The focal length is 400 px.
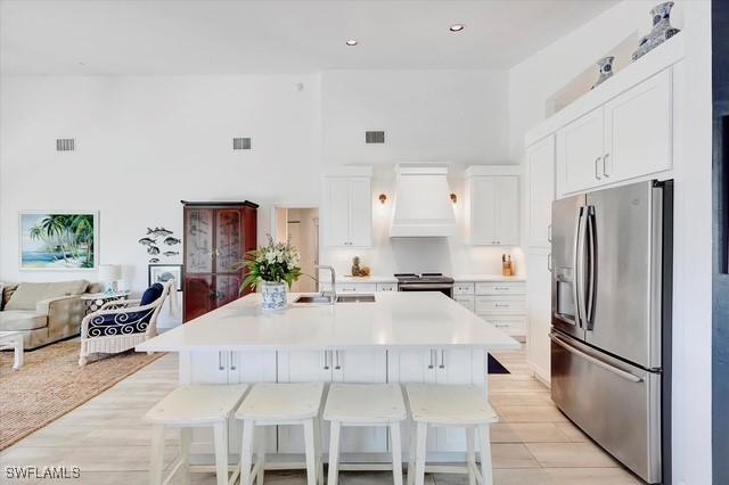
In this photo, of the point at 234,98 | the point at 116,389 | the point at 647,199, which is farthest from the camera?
the point at 234,98

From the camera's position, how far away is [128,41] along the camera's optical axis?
4914 millimetres

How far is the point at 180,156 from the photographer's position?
616cm

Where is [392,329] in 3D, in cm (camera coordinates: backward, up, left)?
(-222, -49, -16)

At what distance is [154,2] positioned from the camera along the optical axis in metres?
4.05

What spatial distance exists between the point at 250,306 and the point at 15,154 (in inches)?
229

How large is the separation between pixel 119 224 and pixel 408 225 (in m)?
4.49

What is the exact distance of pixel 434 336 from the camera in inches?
81.0

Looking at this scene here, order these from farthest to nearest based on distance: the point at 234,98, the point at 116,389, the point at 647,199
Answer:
the point at 234,98
the point at 116,389
the point at 647,199

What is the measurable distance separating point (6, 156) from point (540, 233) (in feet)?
25.3

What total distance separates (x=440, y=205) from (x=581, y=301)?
2904mm

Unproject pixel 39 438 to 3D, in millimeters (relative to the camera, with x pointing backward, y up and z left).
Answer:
(-2785, -1381, 2286)

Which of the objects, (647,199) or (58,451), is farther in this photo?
(58,451)

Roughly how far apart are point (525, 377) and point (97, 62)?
6.80m

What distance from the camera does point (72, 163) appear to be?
6176 millimetres

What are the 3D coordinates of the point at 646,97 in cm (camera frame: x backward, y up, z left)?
(-227, 83, -162)

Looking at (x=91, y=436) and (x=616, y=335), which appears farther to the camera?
(x=91, y=436)

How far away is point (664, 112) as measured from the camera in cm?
213

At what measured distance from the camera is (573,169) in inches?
122

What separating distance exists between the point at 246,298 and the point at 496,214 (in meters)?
3.68

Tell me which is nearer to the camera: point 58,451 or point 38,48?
point 58,451

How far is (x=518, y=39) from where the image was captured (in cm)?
481

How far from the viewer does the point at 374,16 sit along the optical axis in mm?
4293
